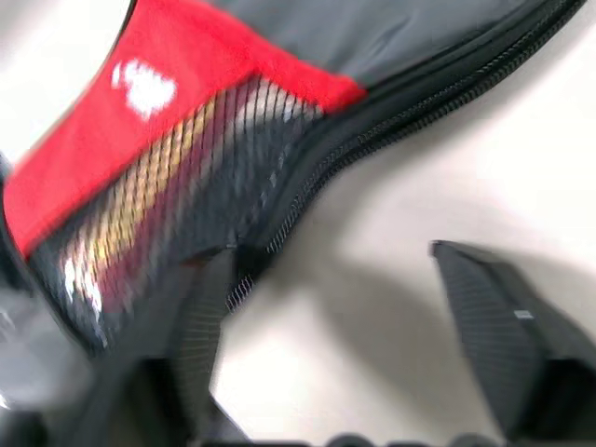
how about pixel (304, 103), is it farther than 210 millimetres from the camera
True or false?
False
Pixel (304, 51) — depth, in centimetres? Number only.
12.2
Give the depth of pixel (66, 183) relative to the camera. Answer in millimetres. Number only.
144
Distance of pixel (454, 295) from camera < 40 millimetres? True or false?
False
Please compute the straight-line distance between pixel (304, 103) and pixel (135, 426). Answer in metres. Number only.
0.093
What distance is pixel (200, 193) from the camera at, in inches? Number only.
4.9
